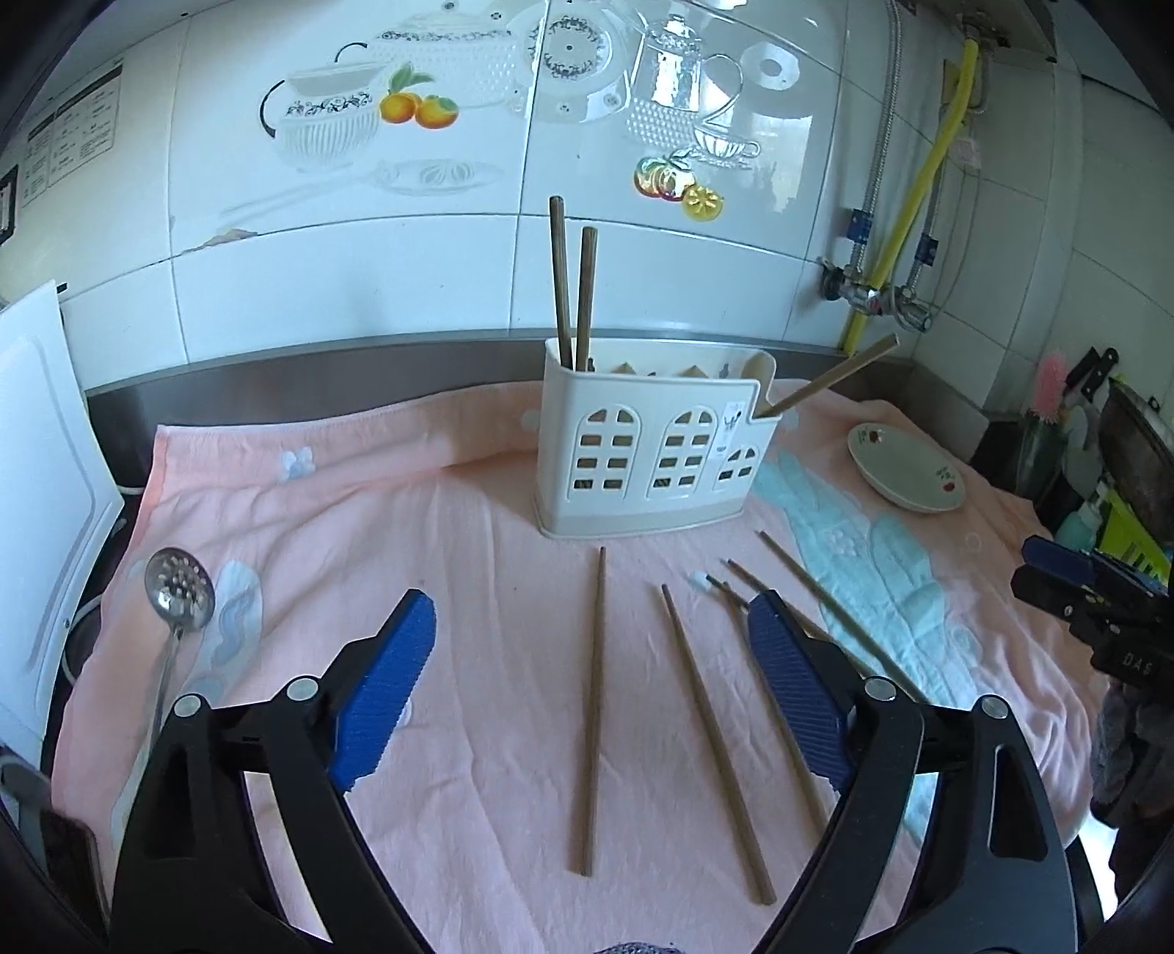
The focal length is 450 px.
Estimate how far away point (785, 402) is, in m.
0.342
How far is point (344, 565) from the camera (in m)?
0.291
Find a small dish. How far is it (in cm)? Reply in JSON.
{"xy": [899, 465], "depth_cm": 50.8}
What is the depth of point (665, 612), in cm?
30.8
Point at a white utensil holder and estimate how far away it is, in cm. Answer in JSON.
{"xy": [654, 448], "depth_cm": 31.9}
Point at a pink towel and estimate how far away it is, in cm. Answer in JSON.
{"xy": [340, 514], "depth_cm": 32.5}
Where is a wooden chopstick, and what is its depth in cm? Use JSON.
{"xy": [845, 369], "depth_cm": 30.3}
